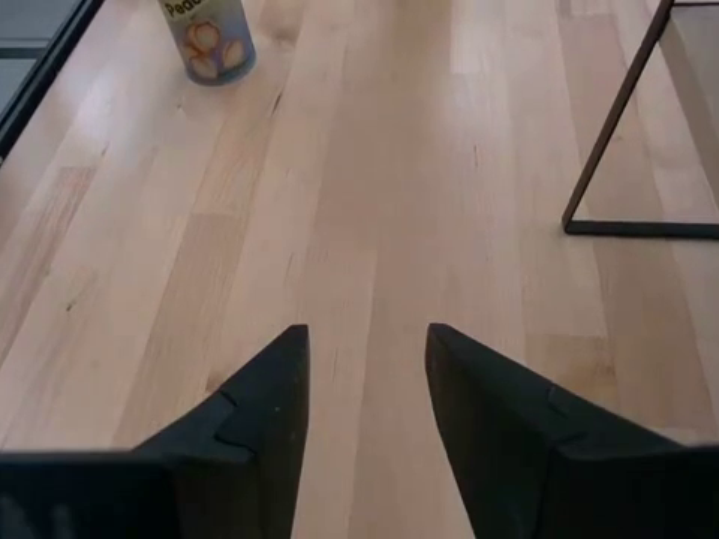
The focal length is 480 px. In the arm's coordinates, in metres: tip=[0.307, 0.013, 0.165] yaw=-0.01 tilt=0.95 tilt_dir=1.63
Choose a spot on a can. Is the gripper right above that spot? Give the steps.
Can: at (225, 42)
Going straight down, the gripper lands at: (383, 488)
Offset right in the image ≈ -0.111 m
Offset up in the image ≈ 0.342 m
Image right, in the arm's axes = (cos(yaw), sin(yaw)) = (cos(-0.01), sin(-0.01)) = (1.000, -0.010)
Image up, in the arm's axes = (-sin(yaw), cos(yaw)) = (0.010, 1.000)
Move = offset right × image right + offset up × image up = -0.111 × (1.000, -0.010) + 0.342 × (0.010, 1.000) = (-0.108, 0.343) m
Goal = tip + move = (0.307, 0.013) + (-0.108, 0.343) = (0.199, 0.356) m
Distance to move = √((-0.108)² + 0.343²) = 0.360 m
Lined up (within 0.02 m)? 0.360 ≥ 0.02, so no
